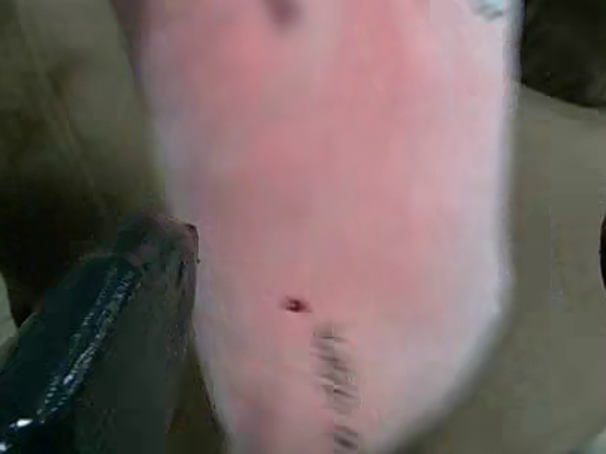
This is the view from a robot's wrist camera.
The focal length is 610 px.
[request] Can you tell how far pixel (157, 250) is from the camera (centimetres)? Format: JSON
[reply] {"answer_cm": 8.6}
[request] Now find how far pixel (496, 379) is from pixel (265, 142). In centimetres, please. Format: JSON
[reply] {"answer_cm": 34.0}
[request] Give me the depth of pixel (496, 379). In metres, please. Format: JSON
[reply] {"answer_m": 0.481}
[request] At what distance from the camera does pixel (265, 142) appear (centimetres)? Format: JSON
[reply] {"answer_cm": 22.8}
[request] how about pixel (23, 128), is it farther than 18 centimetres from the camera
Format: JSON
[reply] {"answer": true}
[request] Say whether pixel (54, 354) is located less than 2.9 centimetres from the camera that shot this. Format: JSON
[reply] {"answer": false}
